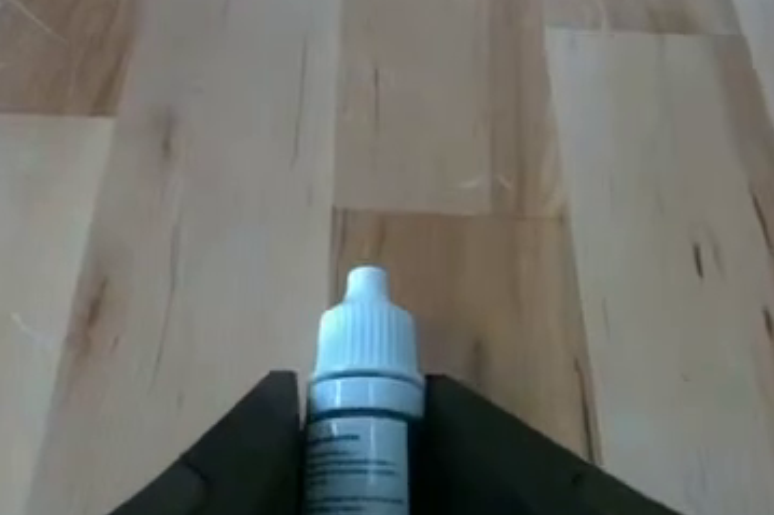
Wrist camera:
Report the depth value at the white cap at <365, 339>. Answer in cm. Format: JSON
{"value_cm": 9.9}
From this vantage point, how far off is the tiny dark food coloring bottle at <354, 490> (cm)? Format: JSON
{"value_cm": 8.9}
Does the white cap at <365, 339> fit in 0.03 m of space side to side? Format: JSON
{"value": true}
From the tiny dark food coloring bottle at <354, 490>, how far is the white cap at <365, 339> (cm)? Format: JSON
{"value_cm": 2.1}
